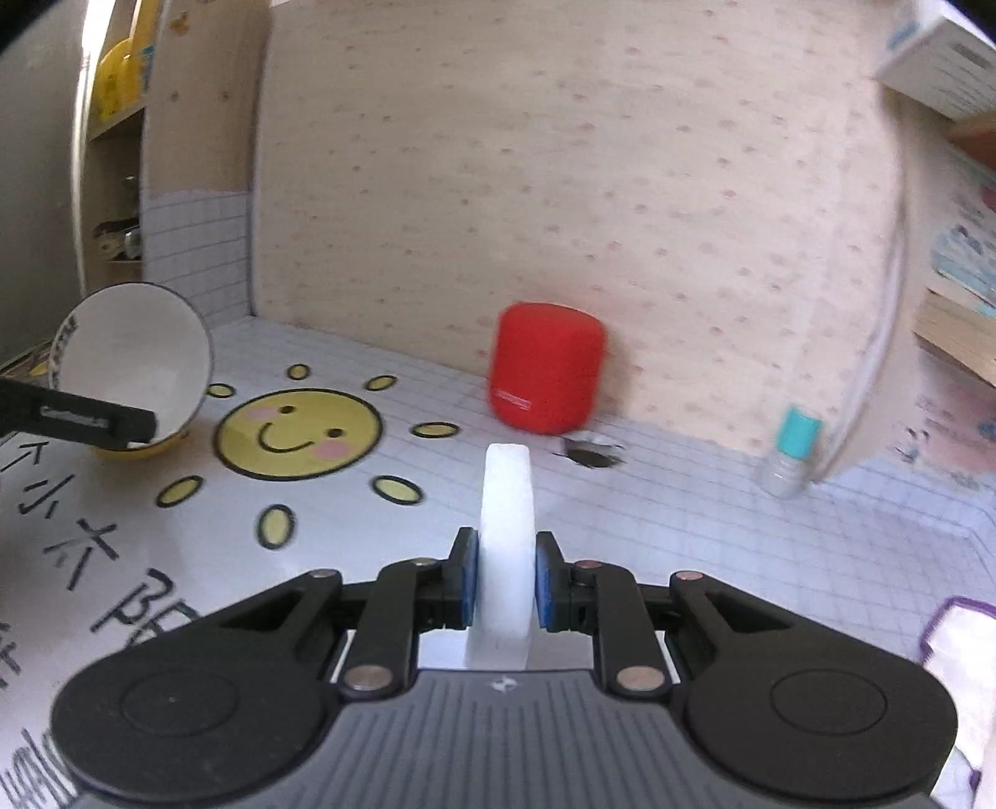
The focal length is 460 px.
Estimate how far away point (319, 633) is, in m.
0.069
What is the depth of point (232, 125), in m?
0.346
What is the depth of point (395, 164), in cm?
34.4
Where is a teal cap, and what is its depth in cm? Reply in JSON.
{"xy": [791, 452], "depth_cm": 28.1}
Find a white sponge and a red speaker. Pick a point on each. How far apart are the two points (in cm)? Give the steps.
White sponge: pixel (506, 529), depth ≈ 13.0 cm
Red speaker: pixel (545, 377), depth ≈ 30.7 cm
Difference in the image plane ≈ 7.0 cm
Depth difference = 30.7 - 13.0 = 17.7 cm
Straight-line distance = √(difference in the image plane² + depth difference²) = √(7.0² + 17.7²) = 19.0 cm
